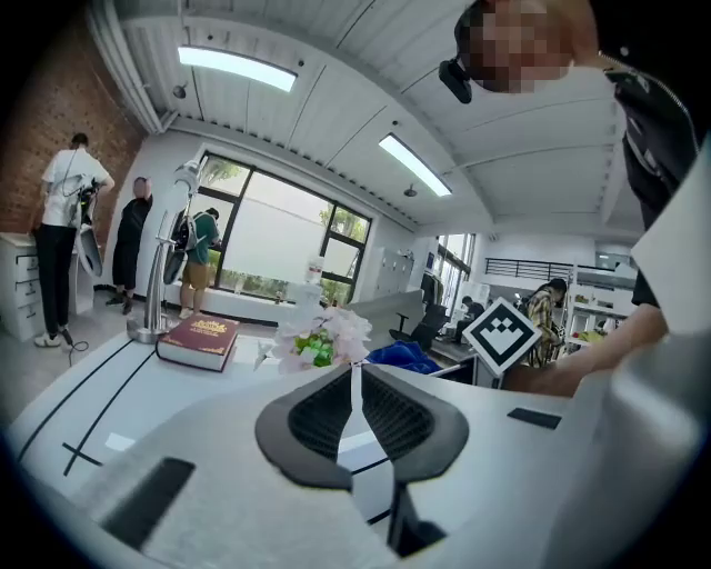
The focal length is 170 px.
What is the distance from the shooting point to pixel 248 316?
7.785 feet

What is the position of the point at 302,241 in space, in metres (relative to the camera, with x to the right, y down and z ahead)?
(-0.988, -0.770, 3.005)

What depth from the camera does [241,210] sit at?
2.375 meters

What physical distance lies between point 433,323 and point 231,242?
3532mm

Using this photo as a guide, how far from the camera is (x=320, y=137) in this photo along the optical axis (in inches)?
74.14

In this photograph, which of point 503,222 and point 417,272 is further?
point 417,272

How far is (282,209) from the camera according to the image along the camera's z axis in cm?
273.3

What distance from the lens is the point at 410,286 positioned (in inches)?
160.79

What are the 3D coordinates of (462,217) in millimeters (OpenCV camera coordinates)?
(2159, -1328, 2933)

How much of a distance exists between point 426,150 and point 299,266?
271.8cm

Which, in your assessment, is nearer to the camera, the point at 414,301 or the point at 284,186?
the point at 284,186

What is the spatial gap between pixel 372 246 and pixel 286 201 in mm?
1900

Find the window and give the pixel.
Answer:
[273,228]

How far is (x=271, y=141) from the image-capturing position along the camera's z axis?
6.679 feet

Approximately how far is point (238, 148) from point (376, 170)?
7.471ft

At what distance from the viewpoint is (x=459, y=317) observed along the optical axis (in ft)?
15.668

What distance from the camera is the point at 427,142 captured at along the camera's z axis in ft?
5.170

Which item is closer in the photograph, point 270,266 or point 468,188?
point 468,188
